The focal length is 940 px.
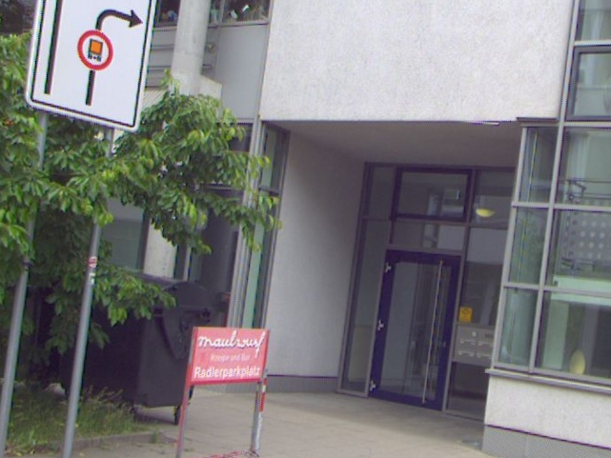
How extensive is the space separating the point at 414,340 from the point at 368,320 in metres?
1.64

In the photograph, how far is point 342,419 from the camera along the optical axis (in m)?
11.5

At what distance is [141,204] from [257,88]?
462 cm

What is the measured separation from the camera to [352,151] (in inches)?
557

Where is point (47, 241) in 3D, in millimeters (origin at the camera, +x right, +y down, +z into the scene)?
(-2164, 111, 8089)

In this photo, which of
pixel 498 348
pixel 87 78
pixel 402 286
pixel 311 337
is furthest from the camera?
pixel 402 286

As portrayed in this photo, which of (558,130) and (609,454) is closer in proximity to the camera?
(609,454)

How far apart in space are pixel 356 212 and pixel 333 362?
2.30 m

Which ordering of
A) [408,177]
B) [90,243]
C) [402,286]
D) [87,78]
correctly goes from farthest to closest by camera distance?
[402,286]
[408,177]
[90,243]
[87,78]

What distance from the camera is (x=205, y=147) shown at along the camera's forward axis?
26.5ft

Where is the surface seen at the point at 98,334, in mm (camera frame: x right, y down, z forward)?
(-1768, 884, 8177)

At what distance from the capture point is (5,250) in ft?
21.9

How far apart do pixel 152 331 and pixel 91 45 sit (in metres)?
2.90

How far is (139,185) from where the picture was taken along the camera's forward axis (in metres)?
7.86

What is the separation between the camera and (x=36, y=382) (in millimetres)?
9482

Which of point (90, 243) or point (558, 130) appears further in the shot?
point (558, 130)

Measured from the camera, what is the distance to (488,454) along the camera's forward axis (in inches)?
403

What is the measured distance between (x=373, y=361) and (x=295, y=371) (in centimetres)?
133

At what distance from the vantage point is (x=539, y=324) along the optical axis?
1004cm

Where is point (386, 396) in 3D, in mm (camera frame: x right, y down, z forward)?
(1233, 2460, 14145)

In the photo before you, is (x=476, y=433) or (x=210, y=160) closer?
(x=210, y=160)

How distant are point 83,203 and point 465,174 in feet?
26.3

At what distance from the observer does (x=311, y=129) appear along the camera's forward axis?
42.3 ft
